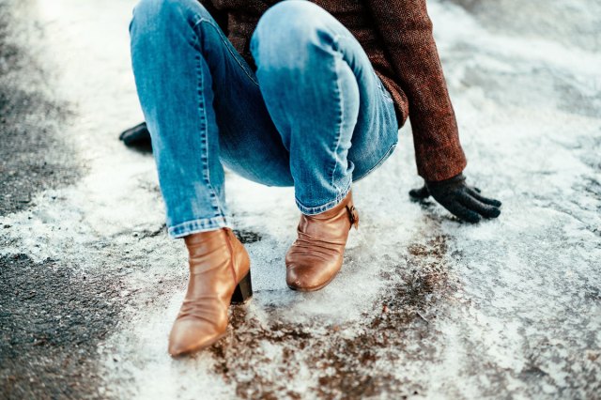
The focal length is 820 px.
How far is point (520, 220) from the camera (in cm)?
172.2
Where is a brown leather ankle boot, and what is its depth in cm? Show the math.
Position in the image: (210, 289)
Edges: (190, 352), (230, 229)
Apparent size = √((230 - 190)² + (352 - 229)²) = 129 px
Physical size ≈ 21.2 cm
Distance from the camera = focal length × physical size / apparent size = 820 × 21.2 / 129 = 134.8 cm
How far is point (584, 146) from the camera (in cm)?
201.5
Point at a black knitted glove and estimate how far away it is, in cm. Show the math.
Position in the image: (459, 198)
Edges: (413, 189), (500, 211)
Apparent size = √((500 - 413)² + (211 - 189)²) = 90 px
Physical size ≈ 18.1 cm
Distance from the camera = focal length × physical size / apparent size = 820 × 18.1 / 90 = 164.9 cm
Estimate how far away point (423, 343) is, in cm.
139.1
